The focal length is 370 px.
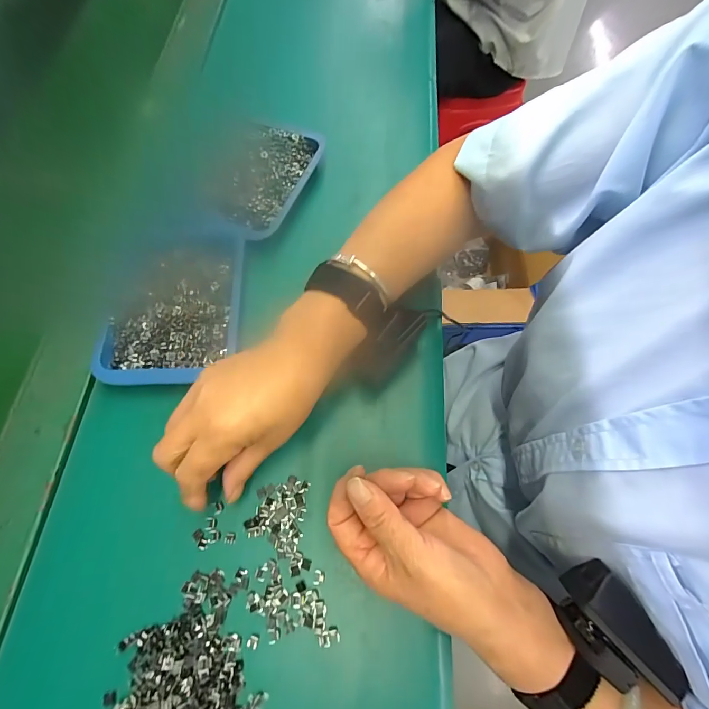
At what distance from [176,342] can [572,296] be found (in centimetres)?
30.5

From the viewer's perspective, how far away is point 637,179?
21.0 centimetres

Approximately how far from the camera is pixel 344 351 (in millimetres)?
265

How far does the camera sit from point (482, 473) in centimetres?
38.9

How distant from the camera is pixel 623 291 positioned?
0.719 feet

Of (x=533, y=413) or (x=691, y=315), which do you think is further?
(x=533, y=413)

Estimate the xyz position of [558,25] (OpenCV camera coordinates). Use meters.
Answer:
(0.439, -0.711, 0.809)

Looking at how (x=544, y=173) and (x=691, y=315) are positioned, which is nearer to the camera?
(x=691, y=315)

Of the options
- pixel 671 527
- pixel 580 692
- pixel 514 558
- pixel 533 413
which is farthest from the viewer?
pixel 514 558

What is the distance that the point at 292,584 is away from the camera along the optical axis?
10.50 inches

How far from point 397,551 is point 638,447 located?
142mm

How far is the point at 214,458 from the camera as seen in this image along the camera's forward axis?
22.9cm

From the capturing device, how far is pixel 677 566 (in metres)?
0.185

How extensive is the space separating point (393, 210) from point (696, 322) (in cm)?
19.6

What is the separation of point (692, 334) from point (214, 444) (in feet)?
0.859

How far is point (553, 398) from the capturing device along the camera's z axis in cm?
26.8

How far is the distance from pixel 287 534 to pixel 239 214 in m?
0.289

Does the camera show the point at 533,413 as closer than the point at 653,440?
No

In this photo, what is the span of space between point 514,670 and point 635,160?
29.2cm

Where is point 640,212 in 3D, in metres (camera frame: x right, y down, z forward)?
(0.154, -0.077, 0.202)

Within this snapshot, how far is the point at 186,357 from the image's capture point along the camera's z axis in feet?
1.027

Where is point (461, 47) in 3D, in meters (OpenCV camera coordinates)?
(0.250, -0.718, 0.876)

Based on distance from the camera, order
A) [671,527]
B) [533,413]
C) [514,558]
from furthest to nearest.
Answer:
[514,558] → [533,413] → [671,527]
